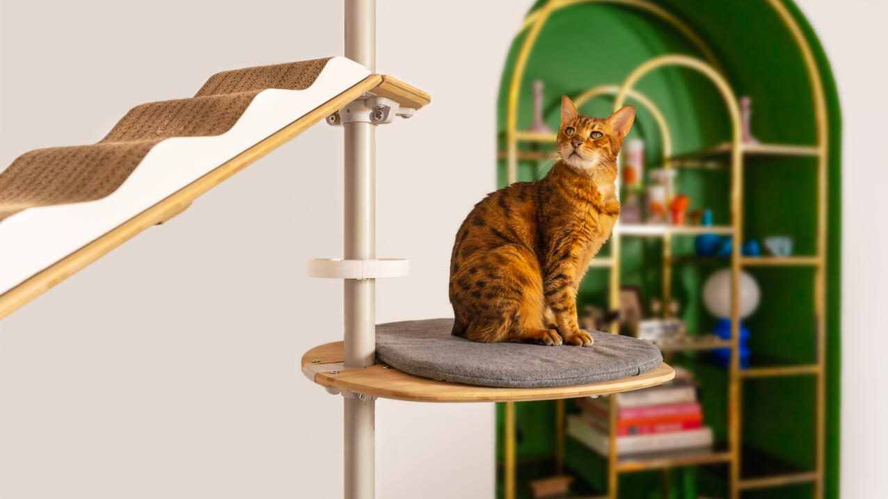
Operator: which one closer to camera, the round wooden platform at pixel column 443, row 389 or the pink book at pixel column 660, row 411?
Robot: round wooden platform
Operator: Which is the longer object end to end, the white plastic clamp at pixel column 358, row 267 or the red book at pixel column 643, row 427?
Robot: red book
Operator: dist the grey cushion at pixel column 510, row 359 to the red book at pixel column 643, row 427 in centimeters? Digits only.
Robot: 124.8
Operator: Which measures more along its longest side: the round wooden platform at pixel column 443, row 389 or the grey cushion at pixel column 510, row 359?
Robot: round wooden platform
